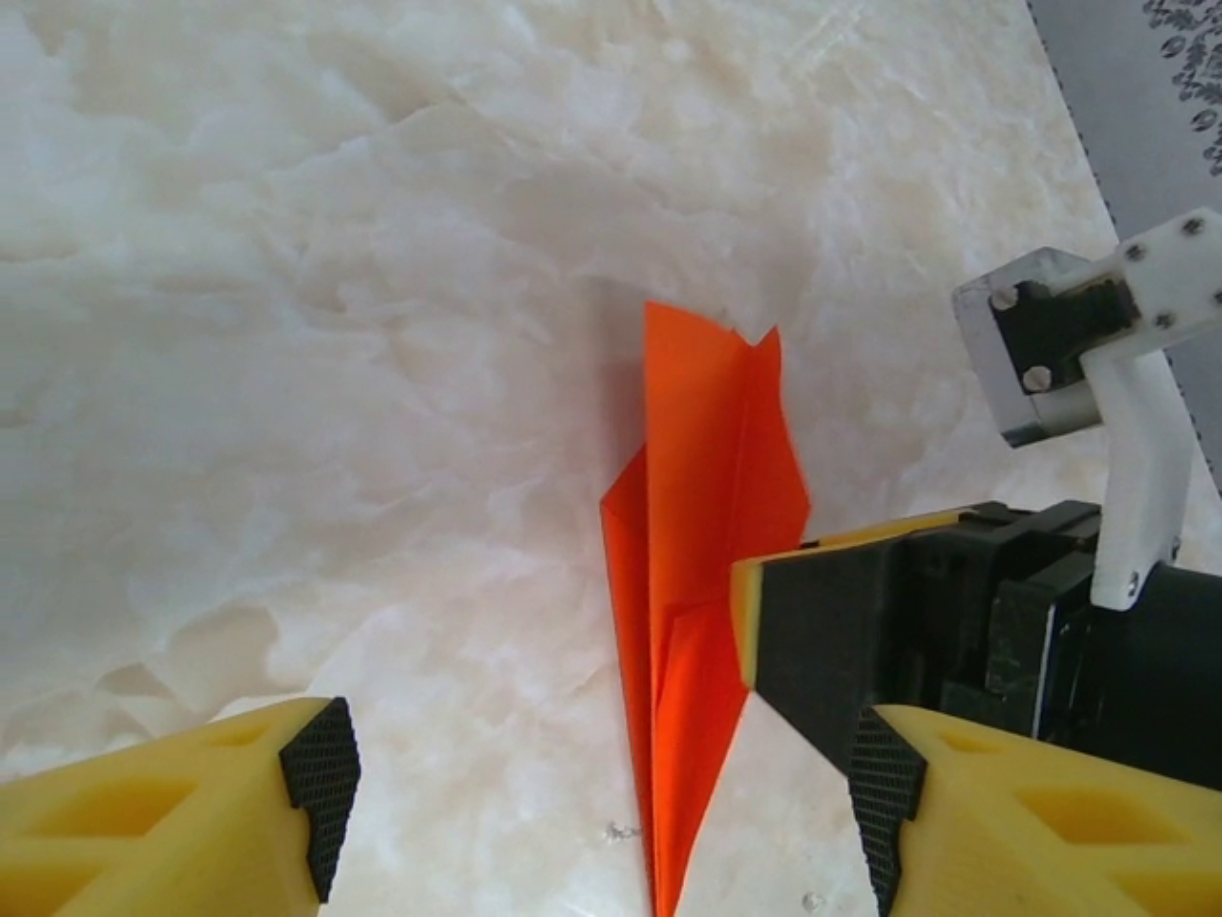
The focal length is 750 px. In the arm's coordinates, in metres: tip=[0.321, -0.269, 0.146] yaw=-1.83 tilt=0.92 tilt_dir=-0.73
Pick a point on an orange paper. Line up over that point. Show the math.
Orange paper: at (711, 495)
Spot straight below the gripper: (353, 728)
Offset right in the image ≈ 0.115 m
Offset up in the image ≈ 0.080 m
Image right, in the arm's axes = (cos(yaw), sin(yaw)) = (cos(-1.83), sin(-1.83)) = (-0.256, -0.967)
Image up, in the arm's axes = (-sin(yaw), cos(yaw)) = (0.967, -0.256)
Move = offset right · image right + offset up · image up = 0.115 · (-0.256, -0.967) + 0.080 · (0.967, -0.256) = (0.048, -0.132) m
Target = tip + move = (0.321, -0.269) + (0.048, -0.132) = (0.369, -0.401) m
Distance to move = √(0.048² + (-0.132)²) = 0.140 m
Lined up before moving (within 0.02 m)? 0.140 ≥ 0.02, so no
